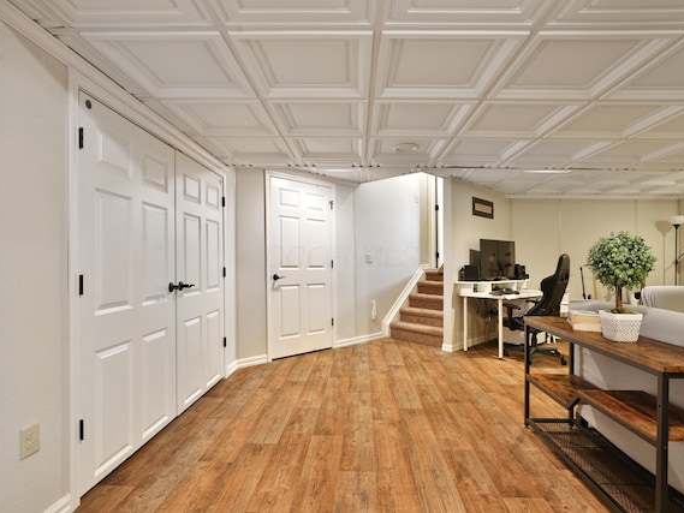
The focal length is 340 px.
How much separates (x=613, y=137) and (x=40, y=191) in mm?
3886

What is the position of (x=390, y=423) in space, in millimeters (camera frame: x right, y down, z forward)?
(349, 1212, 2493)

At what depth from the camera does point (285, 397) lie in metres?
2.99

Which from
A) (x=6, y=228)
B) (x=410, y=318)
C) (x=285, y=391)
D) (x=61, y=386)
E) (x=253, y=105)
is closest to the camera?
(x=6, y=228)

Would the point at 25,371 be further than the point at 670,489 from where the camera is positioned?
No

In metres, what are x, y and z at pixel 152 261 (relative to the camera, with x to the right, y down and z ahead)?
(-1.26, 0.03, 2.29)

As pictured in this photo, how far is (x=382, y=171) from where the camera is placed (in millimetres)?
4091

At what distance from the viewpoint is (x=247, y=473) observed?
6.28 feet

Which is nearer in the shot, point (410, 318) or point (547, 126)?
point (547, 126)

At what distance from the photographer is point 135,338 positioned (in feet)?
6.91

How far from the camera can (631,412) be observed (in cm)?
157

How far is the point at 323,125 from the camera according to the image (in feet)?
8.72

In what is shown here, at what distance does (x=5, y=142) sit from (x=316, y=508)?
206cm

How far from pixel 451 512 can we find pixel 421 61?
223 cm

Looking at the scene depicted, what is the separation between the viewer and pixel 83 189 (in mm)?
1731

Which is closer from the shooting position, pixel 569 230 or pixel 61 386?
pixel 61 386

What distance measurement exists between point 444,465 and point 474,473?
0.53ft

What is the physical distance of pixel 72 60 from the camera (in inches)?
65.4

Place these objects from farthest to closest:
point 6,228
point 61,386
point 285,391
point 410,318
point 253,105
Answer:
point 410,318 > point 285,391 > point 253,105 > point 61,386 > point 6,228

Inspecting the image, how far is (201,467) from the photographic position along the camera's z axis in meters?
1.98

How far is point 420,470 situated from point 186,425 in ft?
5.46

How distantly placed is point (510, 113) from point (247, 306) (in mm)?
3095

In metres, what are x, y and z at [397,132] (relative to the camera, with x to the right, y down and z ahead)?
(0.45, -1.00, 2.78)
